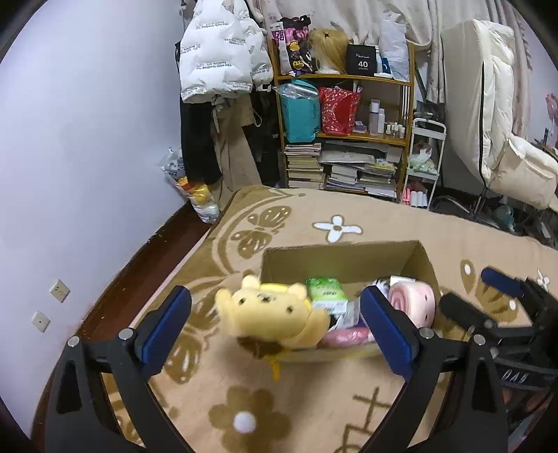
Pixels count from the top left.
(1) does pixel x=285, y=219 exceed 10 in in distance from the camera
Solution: Yes.
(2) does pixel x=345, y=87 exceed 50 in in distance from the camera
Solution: No.
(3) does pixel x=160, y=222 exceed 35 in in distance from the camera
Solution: Yes.
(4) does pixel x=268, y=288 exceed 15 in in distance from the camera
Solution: No.
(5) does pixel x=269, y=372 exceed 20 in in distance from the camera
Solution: No.
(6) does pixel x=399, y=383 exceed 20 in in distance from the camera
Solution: No.
